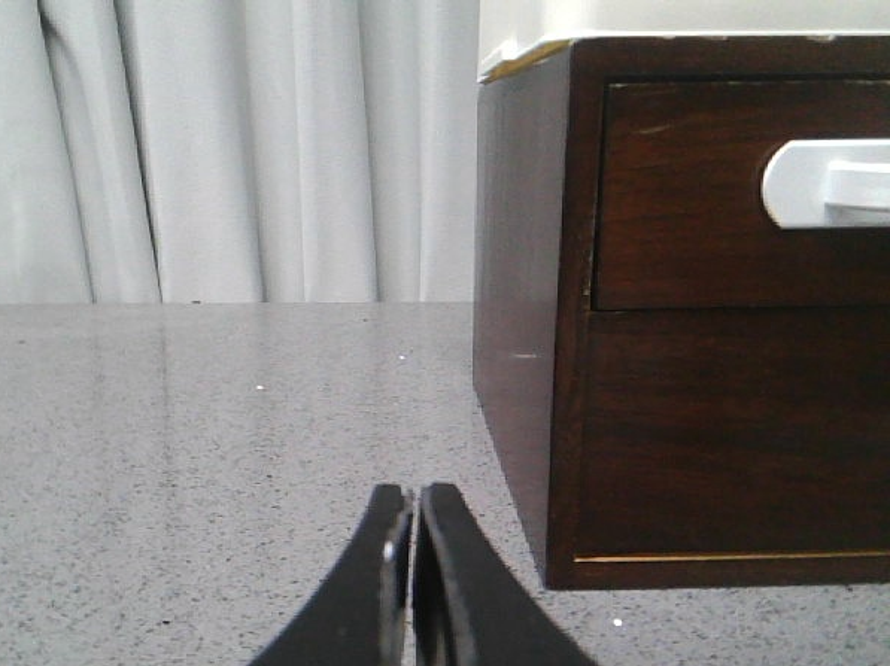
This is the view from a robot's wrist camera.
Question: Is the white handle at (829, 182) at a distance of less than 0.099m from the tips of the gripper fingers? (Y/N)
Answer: N

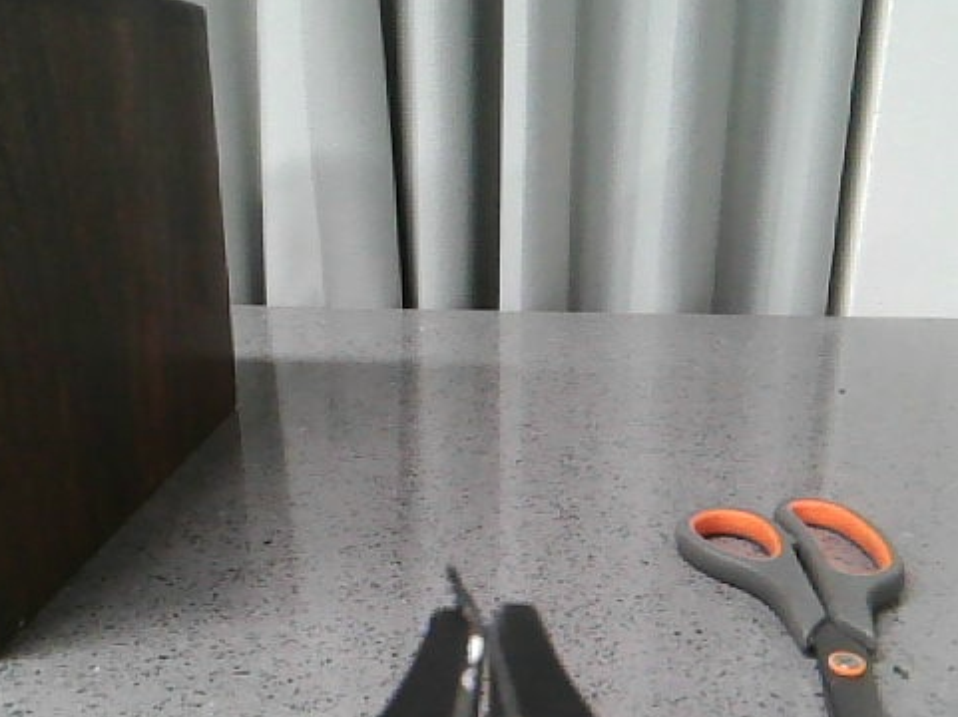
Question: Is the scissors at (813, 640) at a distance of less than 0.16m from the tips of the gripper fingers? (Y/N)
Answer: N

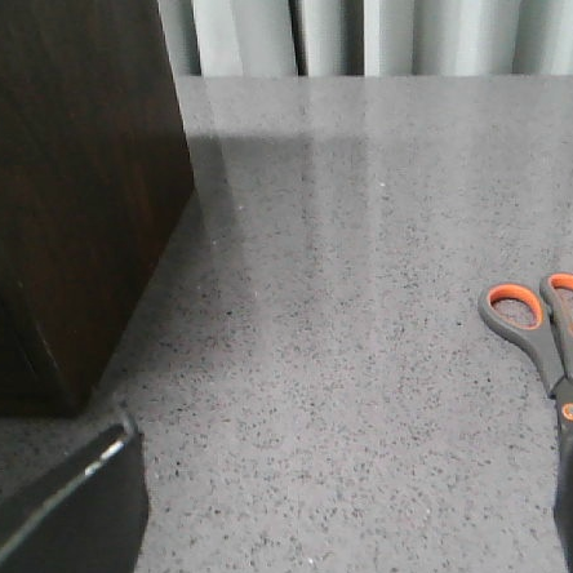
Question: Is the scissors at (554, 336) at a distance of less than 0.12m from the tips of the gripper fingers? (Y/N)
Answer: N

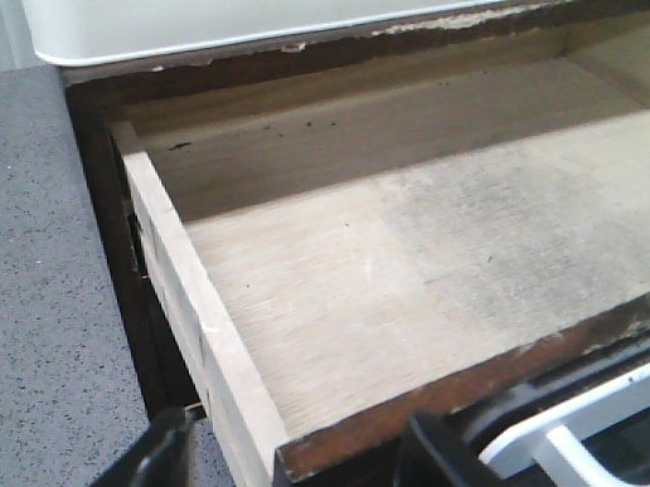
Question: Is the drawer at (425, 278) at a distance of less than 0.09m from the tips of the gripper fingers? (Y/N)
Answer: N

